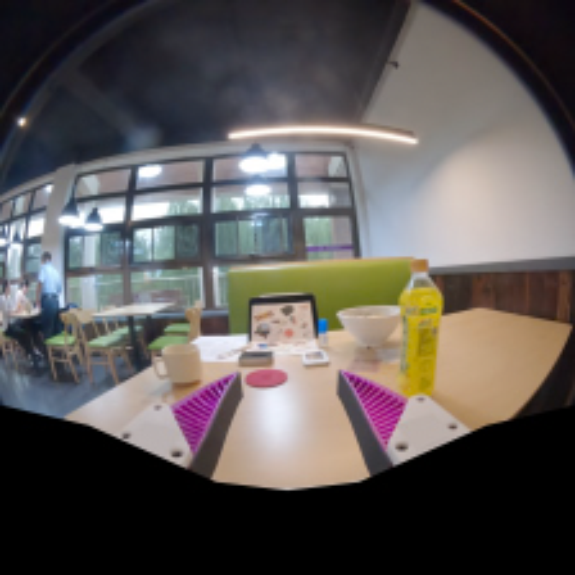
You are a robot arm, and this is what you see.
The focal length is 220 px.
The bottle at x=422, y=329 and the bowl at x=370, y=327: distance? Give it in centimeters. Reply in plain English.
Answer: Straight line: 25.9 centimeters.
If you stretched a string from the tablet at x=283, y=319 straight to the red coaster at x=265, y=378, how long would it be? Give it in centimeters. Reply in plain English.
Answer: Close to 36.4 centimeters.
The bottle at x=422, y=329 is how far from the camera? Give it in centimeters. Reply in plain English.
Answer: The depth is 27.4 centimeters.
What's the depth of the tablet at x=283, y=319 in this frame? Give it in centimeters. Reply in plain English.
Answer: Roughly 79.3 centimeters from the viewpoint.
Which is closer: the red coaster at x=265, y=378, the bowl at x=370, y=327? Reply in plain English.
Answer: The red coaster is closest.
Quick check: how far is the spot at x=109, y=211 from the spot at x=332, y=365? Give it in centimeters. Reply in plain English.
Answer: 350.7 centimeters or so.
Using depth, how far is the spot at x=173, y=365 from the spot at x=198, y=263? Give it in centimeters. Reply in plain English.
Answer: Roughly 250.4 centimeters in a straight line.
